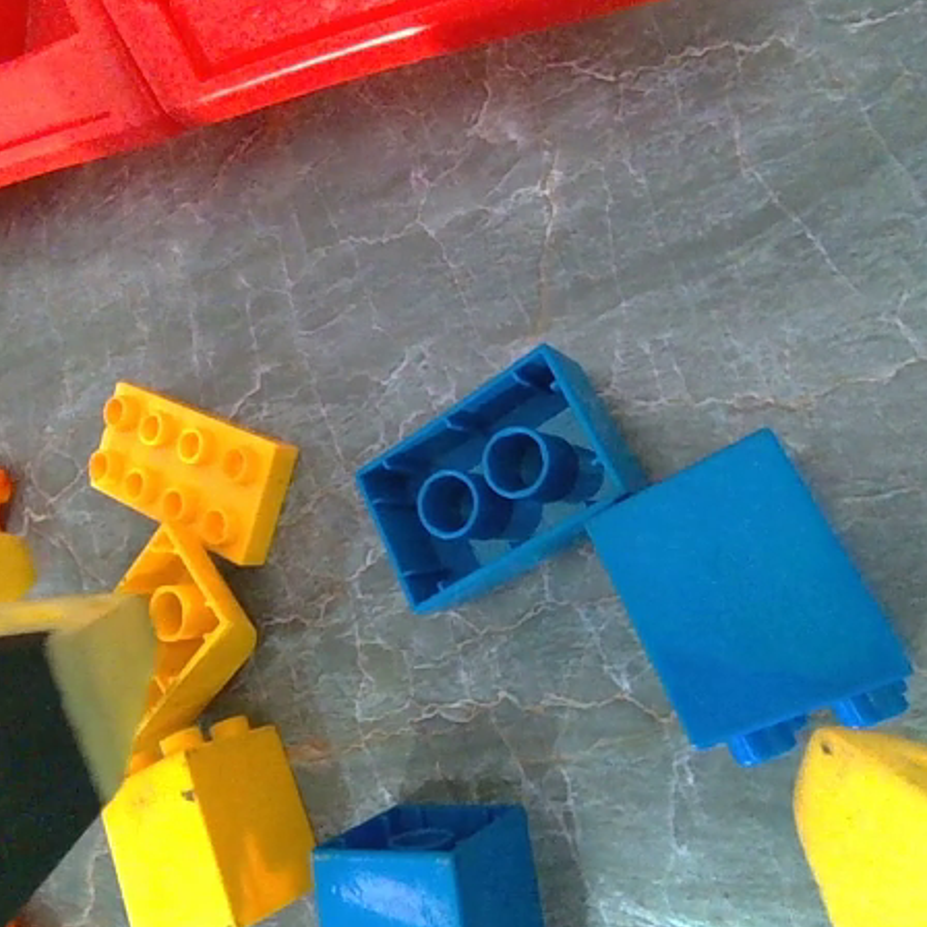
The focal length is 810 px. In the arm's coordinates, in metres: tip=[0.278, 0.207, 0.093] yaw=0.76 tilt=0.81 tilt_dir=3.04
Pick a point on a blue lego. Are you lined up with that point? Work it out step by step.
Blue lego: pixel (760, 623)
Spot straight below the gripper: (617, 686)
Error right in the image ~ 0.032 m
Error up in the image ~ 0.015 m
Image right, in the arm's axes = (cos(yaw), sin(yaw)) = (cos(0.76), sin(0.76)) = (0.725, 0.689)
Image up, in the arm's axes = (-sin(yaw), cos(yaw)) = (-0.689, 0.725)
Move = error right * image right + error up * image up = 0.032 * (0.725, 0.689) + 0.015 * (-0.689, 0.725) = (0.013, 0.033) m
Target = tip + move = (0.278, 0.207) + (0.013, 0.033) = (0.291, 0.240) m
Distance to move = sqrt(0.013**2 + 0.033**2) = 0.035 m
Lined up (within 0.02 m)? 0.035 >= 0.02, so no
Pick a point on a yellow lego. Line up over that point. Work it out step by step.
Yellow lego: pixel (185, 468)
Spot straight below the gripper: (617, 686)
Error right in the image ~ -0.109 m
Error up in the image ~ 0.049 m
Image right, in the arm's axes = (cos(yaw), sin(yaw)) = (cos(0.76), sin(0.76)) = (0.725, 0.689)
Image up, in the arm's axes = (-sin(yaw), cos(yaw)) = (-0.689, 0.725)
Move = error right * image right + error up * image up = -0.109 * (0.725, 0.689) + 0.049 * (-0.689, 0.725) = (-0.113, -0.040) m
Target = tip + move = (0.278, 0.207) + (-0.113, -0.040) = (0.165, 0.167) m
Distance to move = sqrt((-0.113)**2 + (-0.040)**2) = 0.120 m
Lined up before moving (within 0.02 m)? 0.120 >= 0.02, so no
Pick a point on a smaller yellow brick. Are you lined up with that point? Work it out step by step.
Smaller yellow brick: pixel (207, 830)
Spot straight below the gripper: (617, 686)
Error right in the image ~ -0.078 m
Error up in the image ~ -0.032 m
Image right, in the arm's axes = (cos(yaw), sin(yaw)) = (cos(0.76), sin(0.76)) = (0.725, 0.689)
Image up, in the arm's axes = (-sin(yaw), cos(yaw)) = (-0.689, 0.725)
Move = error right * image right + error up * image up = -0.078 * (0.725, 0.689) + (-0.032) * (-0.689, 0.725) = (-0.035, -0.077) m
Target = tip + move = (0.278, 0.207) + (-0.035, -0.077) = (0.243, 0.130) m
Distance to move = sqrt((-0.035)**2 + (-0.077)**2) = 0.085 m
Lined up (within 0.02 m)? 0.085 >= 0.02, so no
